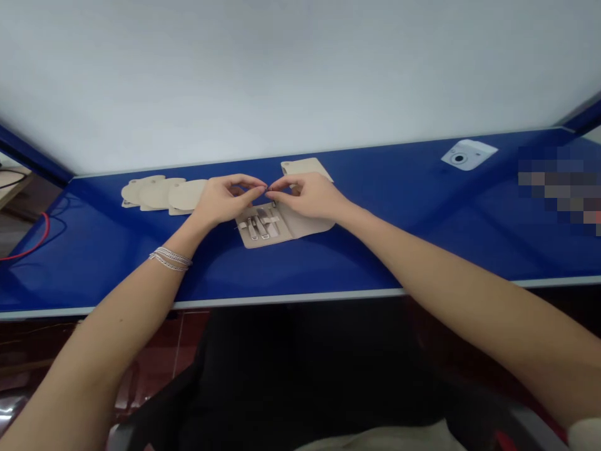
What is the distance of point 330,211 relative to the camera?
0.28 meters

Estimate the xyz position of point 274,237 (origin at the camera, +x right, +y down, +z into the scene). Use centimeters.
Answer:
(-4.0, 2.3, 30.2)

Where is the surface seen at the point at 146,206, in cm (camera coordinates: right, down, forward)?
(-28.8, -4.9, 31.7)

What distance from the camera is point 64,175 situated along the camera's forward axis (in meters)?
0.35

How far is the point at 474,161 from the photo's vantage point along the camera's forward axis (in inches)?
16.52

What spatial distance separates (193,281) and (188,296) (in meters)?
0.03

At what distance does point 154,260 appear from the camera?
20.3cm

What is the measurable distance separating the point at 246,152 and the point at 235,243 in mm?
437

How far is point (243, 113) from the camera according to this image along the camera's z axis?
1.932 feet

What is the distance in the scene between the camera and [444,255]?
251 mm

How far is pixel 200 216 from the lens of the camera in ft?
0.78

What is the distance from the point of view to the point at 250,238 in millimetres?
297

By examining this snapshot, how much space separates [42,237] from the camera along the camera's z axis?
0.26 m

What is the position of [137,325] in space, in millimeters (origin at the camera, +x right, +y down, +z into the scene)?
(-171, 142, 173)
